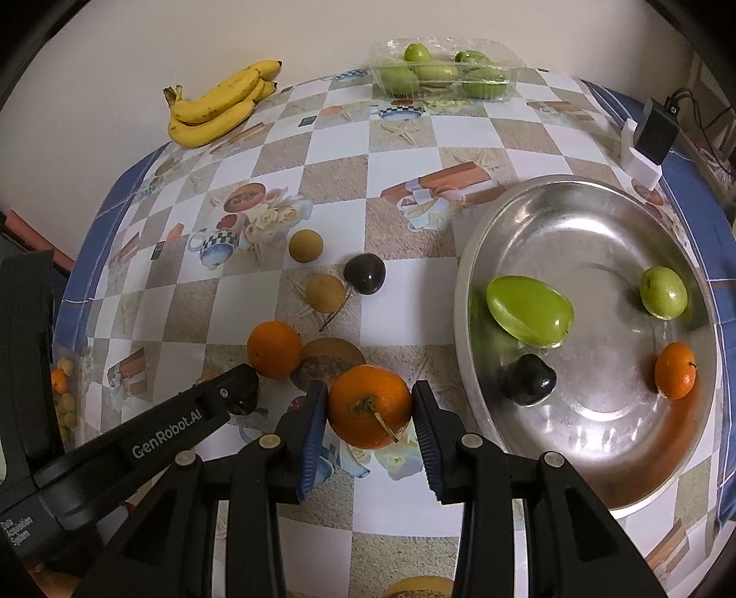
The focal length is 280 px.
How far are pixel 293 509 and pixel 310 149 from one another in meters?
0.329

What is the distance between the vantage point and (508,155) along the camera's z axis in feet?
0.687

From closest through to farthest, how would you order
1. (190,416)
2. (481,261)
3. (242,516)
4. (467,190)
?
(242,516)
(190,416)
(481,261)
(467,190)

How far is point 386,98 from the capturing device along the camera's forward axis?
0.276 meters

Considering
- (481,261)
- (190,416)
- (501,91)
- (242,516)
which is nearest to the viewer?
(242,516)

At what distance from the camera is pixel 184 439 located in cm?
7.1

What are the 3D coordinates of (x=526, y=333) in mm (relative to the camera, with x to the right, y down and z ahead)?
(89, 10, 140)

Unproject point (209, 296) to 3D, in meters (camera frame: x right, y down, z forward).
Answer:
(-0.142, -0.018, 0.226)

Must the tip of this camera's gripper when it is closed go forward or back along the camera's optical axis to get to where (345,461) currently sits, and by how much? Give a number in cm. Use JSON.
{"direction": "forward", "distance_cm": 2.9}

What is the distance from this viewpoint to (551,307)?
132mm

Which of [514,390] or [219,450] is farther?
[219,450]

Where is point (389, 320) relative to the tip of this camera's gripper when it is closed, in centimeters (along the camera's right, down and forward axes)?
(1.4, -3.3, 5.5)

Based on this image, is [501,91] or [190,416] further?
[501,91]

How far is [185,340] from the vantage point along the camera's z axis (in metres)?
0.217

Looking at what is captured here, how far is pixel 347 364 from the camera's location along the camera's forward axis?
180 mm

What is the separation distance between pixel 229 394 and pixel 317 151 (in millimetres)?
250

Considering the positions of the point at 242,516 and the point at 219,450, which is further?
the point at 219,450

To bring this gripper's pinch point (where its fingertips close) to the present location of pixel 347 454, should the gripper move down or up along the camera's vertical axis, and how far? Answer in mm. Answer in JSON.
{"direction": "down", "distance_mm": 49}

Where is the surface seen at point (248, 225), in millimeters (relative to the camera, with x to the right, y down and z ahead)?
(-112, -86, 241)

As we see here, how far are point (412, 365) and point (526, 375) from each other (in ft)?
0.227

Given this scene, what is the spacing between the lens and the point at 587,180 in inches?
5.87

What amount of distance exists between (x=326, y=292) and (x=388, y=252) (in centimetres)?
5.7

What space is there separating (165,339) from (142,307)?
0.075 meters

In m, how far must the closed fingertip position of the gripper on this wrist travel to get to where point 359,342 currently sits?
0.057

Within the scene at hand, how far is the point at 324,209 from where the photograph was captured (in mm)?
227

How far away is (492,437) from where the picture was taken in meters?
0.118

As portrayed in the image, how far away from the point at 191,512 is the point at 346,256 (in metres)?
0.187
